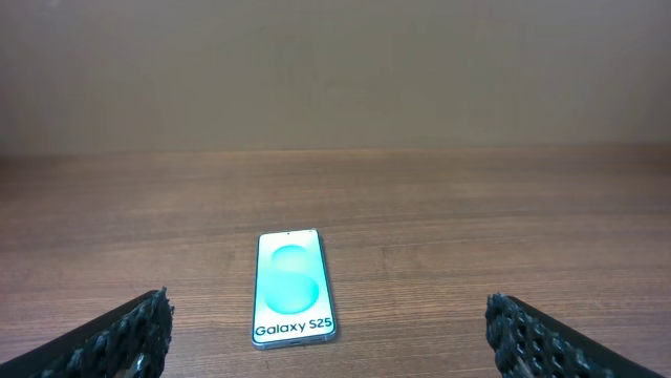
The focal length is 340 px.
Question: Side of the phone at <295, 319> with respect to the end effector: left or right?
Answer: left

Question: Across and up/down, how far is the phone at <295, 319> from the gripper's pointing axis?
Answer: left 1.3 inches, down 6.0 inches

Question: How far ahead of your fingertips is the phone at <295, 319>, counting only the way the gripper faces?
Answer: 5.5 inches

